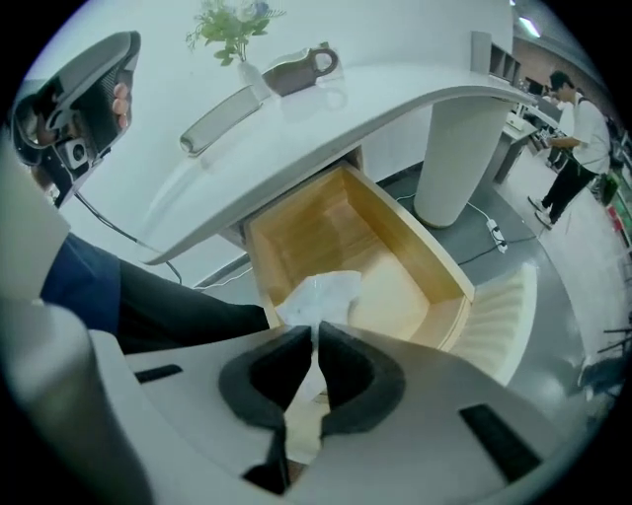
Q1. distance the point at (379, 251) and the point at (277, 321)
Report lengths in centimetres. Leave out the unit.
A1. 20.1

Q2. In the actual world, the point at (252, 262) is how far from the point at (358, 115)? Report lengths in centimetres. Leave out the unit.
A2. 21.3

Q3. If you stretched a string from the light wooden drawer at pixel (396, 258) straight to the point at (365, 241), how long would it be? Report lengths in centimetres. Leave out the unit.
A3. 6.4

